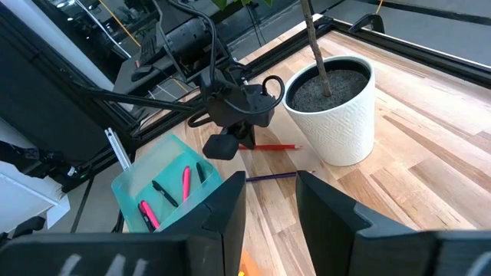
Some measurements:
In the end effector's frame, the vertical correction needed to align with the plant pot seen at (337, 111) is 2.2 centimeters down.
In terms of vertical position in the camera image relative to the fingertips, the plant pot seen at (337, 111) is further up.
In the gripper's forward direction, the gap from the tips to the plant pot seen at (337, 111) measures 20.8 centimeters.
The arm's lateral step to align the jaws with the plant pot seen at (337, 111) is 9.9 centimeters right.
